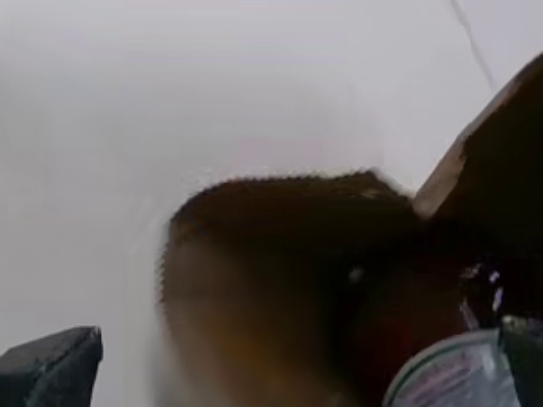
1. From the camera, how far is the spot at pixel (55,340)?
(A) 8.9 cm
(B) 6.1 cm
(A)
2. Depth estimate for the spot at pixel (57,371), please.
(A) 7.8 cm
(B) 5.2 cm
(A)
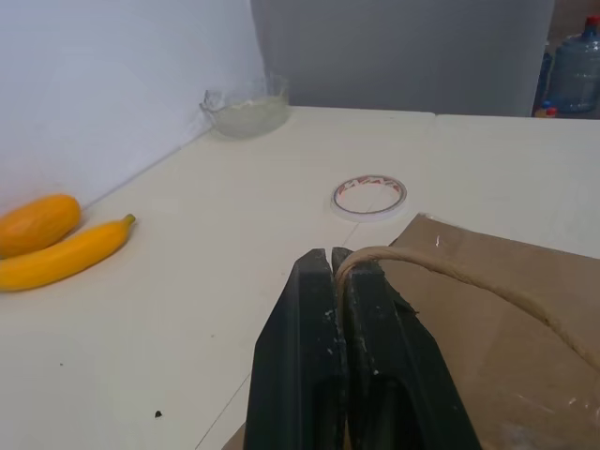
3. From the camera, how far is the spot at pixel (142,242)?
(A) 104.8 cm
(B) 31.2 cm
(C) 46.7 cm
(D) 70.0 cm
(C)
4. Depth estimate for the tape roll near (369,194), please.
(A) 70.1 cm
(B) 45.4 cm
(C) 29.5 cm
(B)
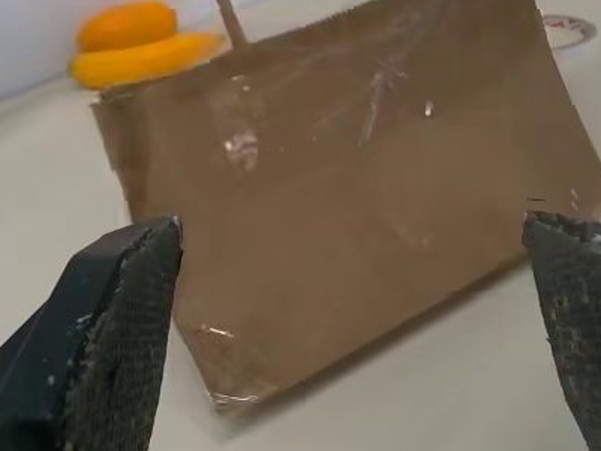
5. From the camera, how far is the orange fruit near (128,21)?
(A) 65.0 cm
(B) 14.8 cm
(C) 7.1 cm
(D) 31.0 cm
(A)
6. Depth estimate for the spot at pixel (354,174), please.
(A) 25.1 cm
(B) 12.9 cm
(A)
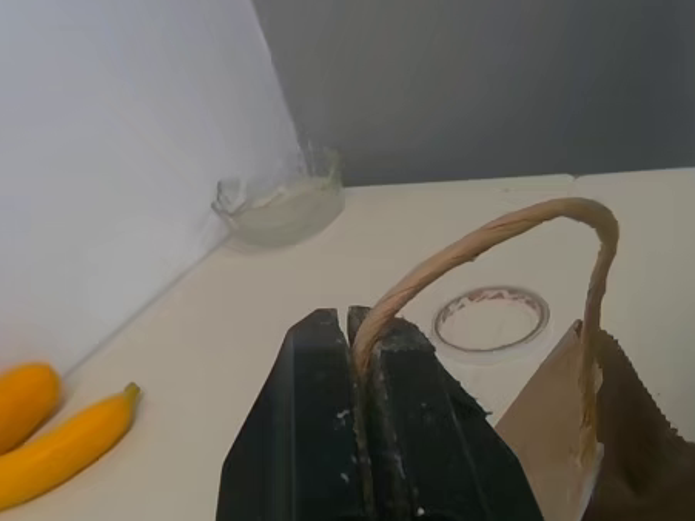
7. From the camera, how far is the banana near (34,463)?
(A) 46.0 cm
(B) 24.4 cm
(A)
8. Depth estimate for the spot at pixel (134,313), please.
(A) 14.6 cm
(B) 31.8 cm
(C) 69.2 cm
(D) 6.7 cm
(C)
